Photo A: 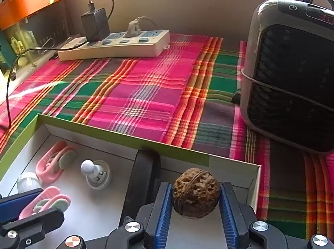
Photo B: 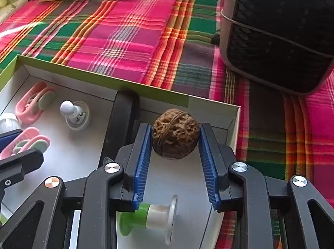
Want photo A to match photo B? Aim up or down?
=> down
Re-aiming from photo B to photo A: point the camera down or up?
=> up
